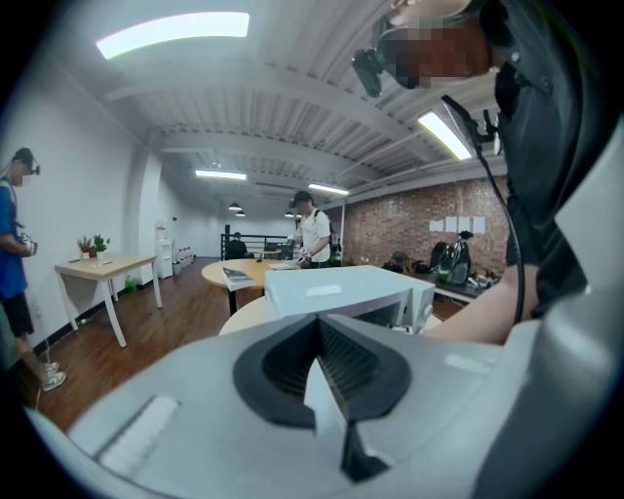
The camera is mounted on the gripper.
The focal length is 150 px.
point (430, 136) range from camera	1.69 m
direct distance point (188, 258)–point (312, 113)	4.66 m
viewer distance to point (188, 258)	3.55 m
measured depth of point (360, 194)	4.40 m
deeper of point (312, 113) and point (434, 247)	point (434, 247)
point (370, 114) depth (from camera)	1.38 m
depth at point (209, 295)	2.04 m
